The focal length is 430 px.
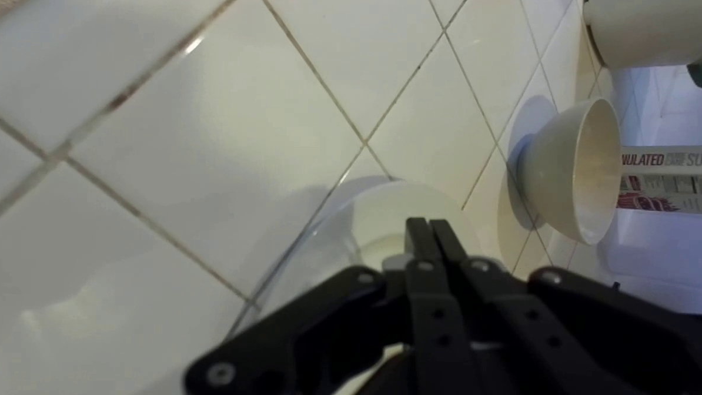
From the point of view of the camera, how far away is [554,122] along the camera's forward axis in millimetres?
372

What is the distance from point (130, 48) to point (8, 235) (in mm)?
78

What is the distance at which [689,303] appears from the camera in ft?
1.775

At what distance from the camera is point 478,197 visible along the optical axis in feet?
1.148

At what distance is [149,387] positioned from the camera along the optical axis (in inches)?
7.01

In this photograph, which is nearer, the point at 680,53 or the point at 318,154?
the point at 318,154

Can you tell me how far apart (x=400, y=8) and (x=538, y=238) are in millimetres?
283

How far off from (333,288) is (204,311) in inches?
4.02

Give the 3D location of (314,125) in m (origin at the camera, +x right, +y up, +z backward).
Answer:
(-0.019, 0.038, -0.228)

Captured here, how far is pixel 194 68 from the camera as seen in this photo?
181 millimetres

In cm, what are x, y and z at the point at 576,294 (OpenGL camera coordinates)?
(5.9, -2.5, -11.2)

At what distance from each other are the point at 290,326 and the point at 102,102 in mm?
117

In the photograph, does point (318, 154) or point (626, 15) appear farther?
point (626, 15)

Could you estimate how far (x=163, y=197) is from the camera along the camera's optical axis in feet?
0.578

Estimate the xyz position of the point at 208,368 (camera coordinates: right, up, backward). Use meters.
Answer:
(-0.029, -0.034, -0.087)

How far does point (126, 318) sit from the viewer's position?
0.170 meters

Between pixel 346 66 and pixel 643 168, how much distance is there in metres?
0.427

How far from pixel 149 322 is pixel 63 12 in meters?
0.119

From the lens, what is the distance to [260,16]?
0.201 meters

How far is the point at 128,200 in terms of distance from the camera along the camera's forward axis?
0.548 ft

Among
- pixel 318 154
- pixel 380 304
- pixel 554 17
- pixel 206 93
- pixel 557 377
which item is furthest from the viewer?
pixel 554 17

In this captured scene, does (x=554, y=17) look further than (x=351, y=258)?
Yes

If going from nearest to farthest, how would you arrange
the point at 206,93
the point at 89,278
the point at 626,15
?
1. the point at 89,278
2. the point at 206,93
3. the point at 626,15
